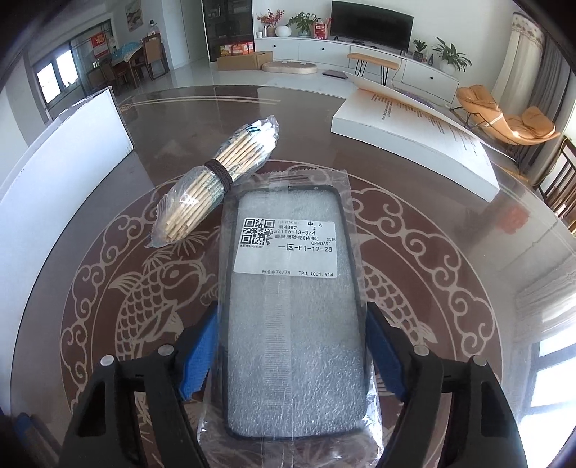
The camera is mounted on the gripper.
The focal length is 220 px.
what is distance of pixel (173,142) to the camera
No need to be exact. Spell it out.
=> two hundred nineteen millimetres
So how far away from us is pixel (340,163) in this picture? No need to be exact. Spell it out.
=> one hundred eighty-nine millimetres
What is the distance between pixel (280,137) and pixel (380,121), measured point to point? No need to be exact. Spell it out.
=> one hundred nine millimetres
Between pixel (442,99) and pixel (318,63), which is nearer the lens?
=> pixel (442,99)
What distance is pixel (280,137) from the camera at? No need to be exact. Spell it out.
=> two hundred twelve millimetres
